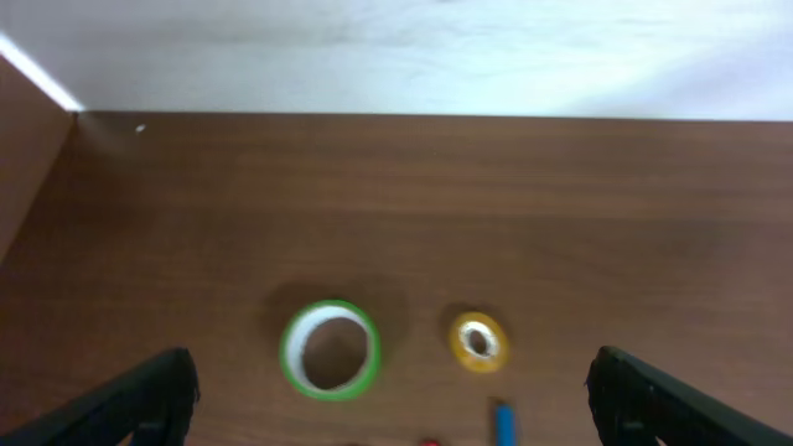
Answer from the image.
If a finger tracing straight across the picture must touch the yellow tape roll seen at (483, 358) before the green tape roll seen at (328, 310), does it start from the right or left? right
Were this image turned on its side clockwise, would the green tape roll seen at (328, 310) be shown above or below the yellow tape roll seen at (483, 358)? above
